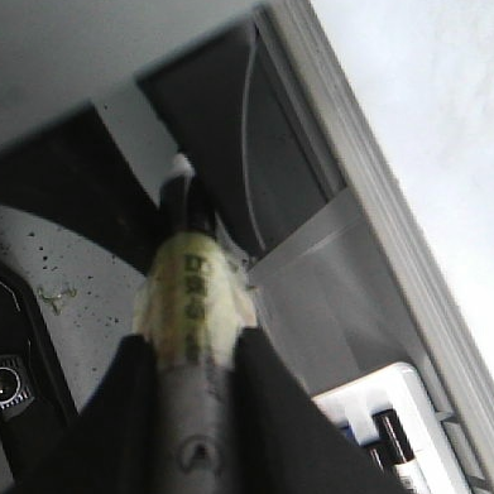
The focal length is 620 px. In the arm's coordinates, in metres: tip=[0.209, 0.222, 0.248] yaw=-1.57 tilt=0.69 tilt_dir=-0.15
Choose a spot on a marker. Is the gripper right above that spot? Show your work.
Marker: pixel (404, 464)
Going straight down, the gripper lands at: (193, 379)
Offset right in the picture ≈ 0.163 m
Offset up in the picture ≈ -0.037 m
Picture right, in the arm's axes = (cos(yaw), sin(yaw)) = (cos(-1.57), sin(-1.57)) = (0.001, -1.000)
Picture up, in the arm's axes = (-sin(yaw), cos(yaw)) = (1.000, 0.001)
Move = offset right × picture right + offset up × picture up = 0.163 × (0.001, -1.000) + (-0.037) × (1.000, 0.001) = (-0.037, -0.163) m
Target = tip + move = (0.209, 0.222) + (-0.037, -0.163) = (0.172, 0.059) m
Distance to move = √((-0.037)² + (-0.163)²) = 0.167 m
Lined up (within 0.02 m)? 0.167 ≥ 0.02, so no
